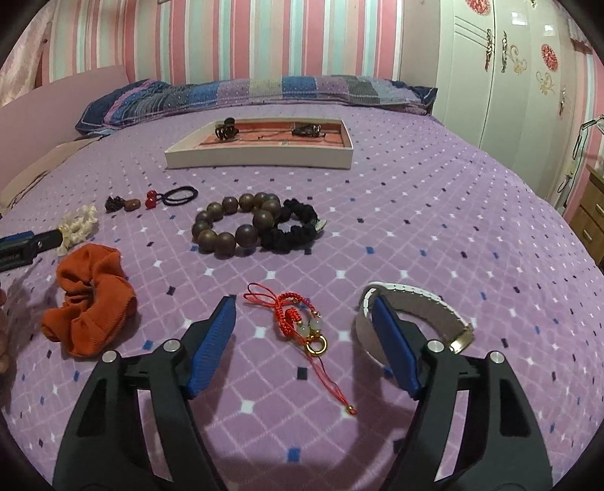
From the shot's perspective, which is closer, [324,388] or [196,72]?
[324,388]

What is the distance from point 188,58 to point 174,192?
5.843ft

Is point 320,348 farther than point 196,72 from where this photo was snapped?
No

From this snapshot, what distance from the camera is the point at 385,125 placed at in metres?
0.656

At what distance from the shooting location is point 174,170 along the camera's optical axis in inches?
14.30

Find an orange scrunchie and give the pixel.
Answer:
[91,301]

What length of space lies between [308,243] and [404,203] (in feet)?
0.491

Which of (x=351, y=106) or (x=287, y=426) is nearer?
(x=287, y=426)

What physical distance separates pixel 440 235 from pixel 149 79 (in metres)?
2.108

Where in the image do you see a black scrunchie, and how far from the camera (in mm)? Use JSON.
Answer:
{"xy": [295, 230], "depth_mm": 196}

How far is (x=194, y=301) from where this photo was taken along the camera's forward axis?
0.156m

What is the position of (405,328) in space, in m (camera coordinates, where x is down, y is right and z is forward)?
(0.036, 0.043, 0.084)

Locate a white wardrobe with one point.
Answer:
(509,76)

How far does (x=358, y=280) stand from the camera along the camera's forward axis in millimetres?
170

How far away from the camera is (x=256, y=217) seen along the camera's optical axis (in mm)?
198

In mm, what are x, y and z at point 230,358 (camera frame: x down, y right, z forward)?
(71, -43, 122)

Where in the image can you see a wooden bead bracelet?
(235,222)

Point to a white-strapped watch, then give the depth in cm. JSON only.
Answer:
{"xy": [431, 309], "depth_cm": 13.6}

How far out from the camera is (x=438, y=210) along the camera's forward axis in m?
0.260

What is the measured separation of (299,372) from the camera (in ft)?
0.387

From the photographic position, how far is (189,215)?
0.247 m

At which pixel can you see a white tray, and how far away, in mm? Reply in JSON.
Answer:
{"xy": [260, 155], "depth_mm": 345}

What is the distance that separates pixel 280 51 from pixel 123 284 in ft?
5.871
